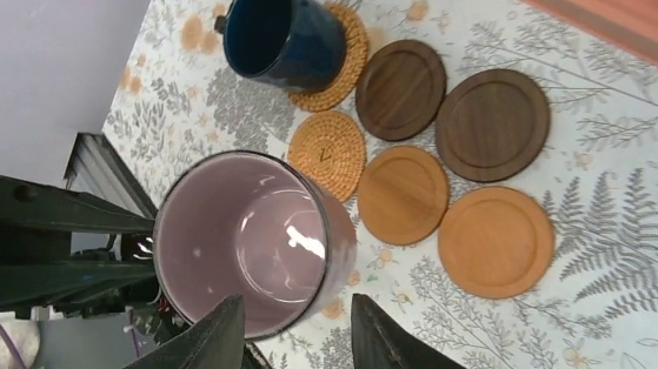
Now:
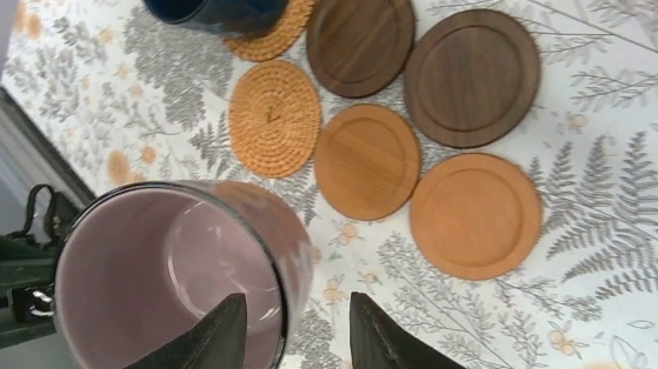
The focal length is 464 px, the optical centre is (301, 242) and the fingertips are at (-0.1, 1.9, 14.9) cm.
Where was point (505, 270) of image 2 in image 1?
[522, 290]
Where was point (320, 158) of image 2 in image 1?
[363, 191]
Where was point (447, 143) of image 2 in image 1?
[472, 178]
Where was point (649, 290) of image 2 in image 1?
[654, 310]
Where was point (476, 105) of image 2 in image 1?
[495, 146]
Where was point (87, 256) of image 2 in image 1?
[172, 235]
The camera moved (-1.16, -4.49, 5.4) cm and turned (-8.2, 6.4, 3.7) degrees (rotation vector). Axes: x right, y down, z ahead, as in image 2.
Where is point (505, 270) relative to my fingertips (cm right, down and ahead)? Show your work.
In image 1: (522, 290)
Lens distortion: small
With the camera's turn undone = (522, 290) rotated by (8.2, -6.4, -3.7) degrees = (461, 211)
Parallax in y = 211 - 270 = -59 px
Pixels from centre = 211 - 242 = -31 px
Depth = (focal length * move down - pixels from centre * move ahead) / parallax = (464 * (-4.49) - (-31) * 5.4) / (-59) = (-2083.36 - (-167.4)) / (-59) = -1915.96 / (-59) = 32.5 cm
Right of the camera = (x - centre x) * depth / focal length = (505 - 301) * 32.5 / 464 = 14.3 cm
Down from the camera = (y - centre y) * depth / focal length = (270 - 242) * 32.5 / 464 = 2.0 cm
From the fingertips = (right, down, depth) - fingertips = (14.3, 2.0, 32.5) - (-0.1, 1.9, 14.9) = (14.4, 0.1, 17.6) cm
If I closed now, would that point be between the fingertips? no
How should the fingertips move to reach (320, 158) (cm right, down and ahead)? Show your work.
In image 1: (363, 191)
Lens distortion: small
With the camera's turn undone = (363, 191) rotated by (8.2, -6.4, -3.7) degrees = (306, 121)
Parallax in y = 121 - 158 = -37 px
Pixels from centre = 121 - 242 = -121 px
Depth = (focal length * move down - pixels from centre * move ahead) / parallax = (464 * (-4.49) - (-121) * 5.4) / (-37) = (-2083.36 - (-653.4)) / (-37) = -1429.96 / (-37) = 38.6 cm
Right of the camera = (x - centre x) * depth / focal length = (320 - 301) * 38.6 / 464 = 1.6 cm
Down from the camera = (y - centre y) * depth / focal length = (158 - 242) * 38.6 / 464 = -7.0 cm
From the fingertips = (right, down, depth) - fingertips = (1.6, -7.0, 38.6) - (-0.1, 1.9, 14.9) = (1.7, -8.9, 23.7) cm
If I closed now, would that point be between the fingertips? no
